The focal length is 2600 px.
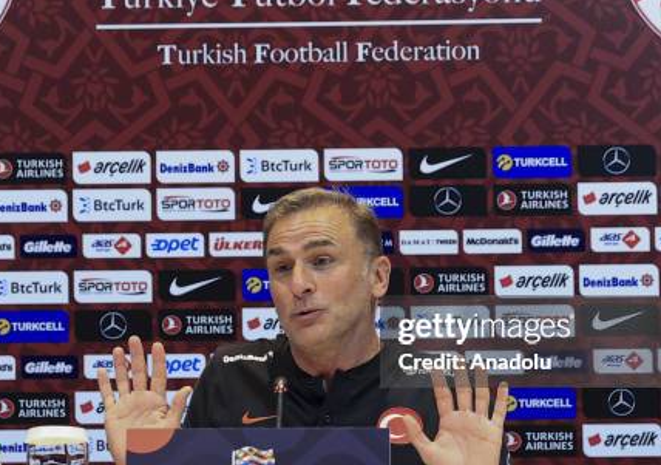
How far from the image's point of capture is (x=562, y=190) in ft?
29.8

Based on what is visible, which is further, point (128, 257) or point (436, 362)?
point (128, 257)

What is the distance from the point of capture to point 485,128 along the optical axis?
361 inches

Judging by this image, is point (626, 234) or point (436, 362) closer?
point (436, 362)

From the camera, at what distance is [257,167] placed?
30.0 feet

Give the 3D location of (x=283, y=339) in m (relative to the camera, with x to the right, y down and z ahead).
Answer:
(-0.11, 0.25, 6.05)

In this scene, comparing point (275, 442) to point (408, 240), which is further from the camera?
point (408, 240)

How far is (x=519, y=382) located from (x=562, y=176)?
4652 millimetres

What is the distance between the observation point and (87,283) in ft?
30.0

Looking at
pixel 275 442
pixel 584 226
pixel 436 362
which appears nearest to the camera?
pixel 275 442

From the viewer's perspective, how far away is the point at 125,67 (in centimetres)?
926

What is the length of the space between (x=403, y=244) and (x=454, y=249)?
0.59 ft

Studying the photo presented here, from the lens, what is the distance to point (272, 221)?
5850 millimetres

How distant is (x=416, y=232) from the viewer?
912cm

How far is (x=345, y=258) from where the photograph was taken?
576 centimetres

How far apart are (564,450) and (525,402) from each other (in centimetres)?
21

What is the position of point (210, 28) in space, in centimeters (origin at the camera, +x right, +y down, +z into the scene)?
(-43, -73, 927)

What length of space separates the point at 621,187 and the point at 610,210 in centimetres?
9

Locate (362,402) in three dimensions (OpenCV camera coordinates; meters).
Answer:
(0.07, 0.36, 5.58)

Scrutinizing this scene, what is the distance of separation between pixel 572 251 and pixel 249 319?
1.16 metres

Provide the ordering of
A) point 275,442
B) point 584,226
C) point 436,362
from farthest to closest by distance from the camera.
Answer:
point 584,226
point 436,362
point 275,442

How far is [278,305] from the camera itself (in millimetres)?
5776

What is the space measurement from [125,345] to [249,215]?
2.07ft
